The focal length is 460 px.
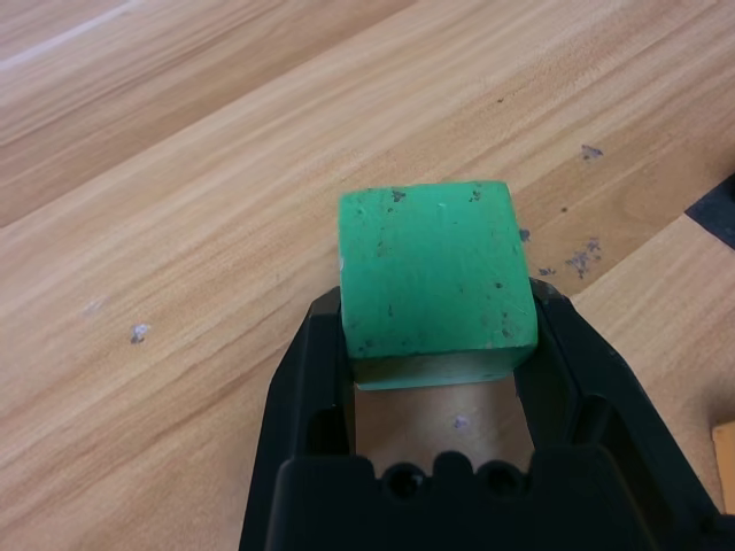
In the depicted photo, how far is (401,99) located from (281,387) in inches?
5.04

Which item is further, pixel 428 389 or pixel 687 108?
pixel 687 108

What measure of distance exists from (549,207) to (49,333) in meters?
0.17

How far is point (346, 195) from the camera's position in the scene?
0.10 metres

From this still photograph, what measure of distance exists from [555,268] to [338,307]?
2.95 inches

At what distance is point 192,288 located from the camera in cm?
14.6

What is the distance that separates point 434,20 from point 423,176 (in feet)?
0.27

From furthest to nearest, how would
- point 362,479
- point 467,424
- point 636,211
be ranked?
point 636,211 > point 467,424 > point 362,479

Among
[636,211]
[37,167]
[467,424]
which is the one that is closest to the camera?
[467,424]

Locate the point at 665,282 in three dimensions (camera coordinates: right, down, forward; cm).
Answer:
(9.0, 0.2, 13.6)

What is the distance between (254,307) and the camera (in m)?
0.14

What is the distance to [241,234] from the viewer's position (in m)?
0.15

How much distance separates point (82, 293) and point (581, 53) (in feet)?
0.67

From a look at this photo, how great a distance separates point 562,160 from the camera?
15.7 centimetres

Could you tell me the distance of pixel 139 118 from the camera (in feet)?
0.59

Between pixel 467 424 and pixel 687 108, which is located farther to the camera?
pixel 687 108

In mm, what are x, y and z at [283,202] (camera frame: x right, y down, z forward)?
(-30, -26, 158)

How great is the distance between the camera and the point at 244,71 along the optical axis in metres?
0.19

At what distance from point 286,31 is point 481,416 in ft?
0.57

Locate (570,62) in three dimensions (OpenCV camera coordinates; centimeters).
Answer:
(7.9, -8.4, 17.5)

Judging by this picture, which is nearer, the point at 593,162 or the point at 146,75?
the point at 593,162

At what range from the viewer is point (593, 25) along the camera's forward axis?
0.18 meters

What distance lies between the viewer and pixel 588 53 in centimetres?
17.7
